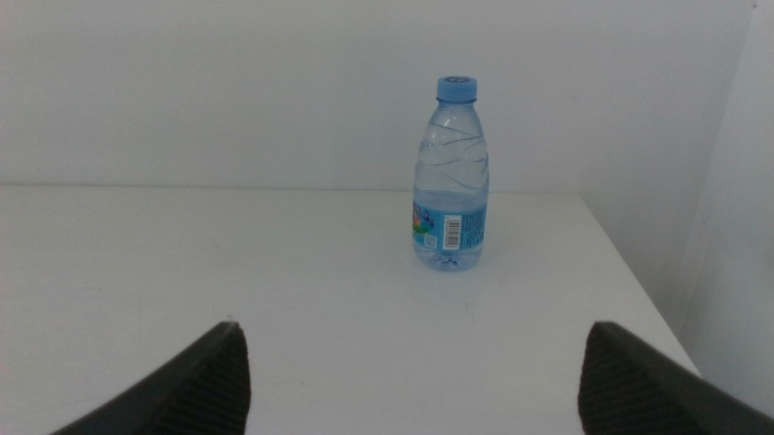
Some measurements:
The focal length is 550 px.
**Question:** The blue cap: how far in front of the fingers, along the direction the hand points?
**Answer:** 33.4 cm.

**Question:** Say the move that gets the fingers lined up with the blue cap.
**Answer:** Right: 4.8 cm and up: 2.3 cm.

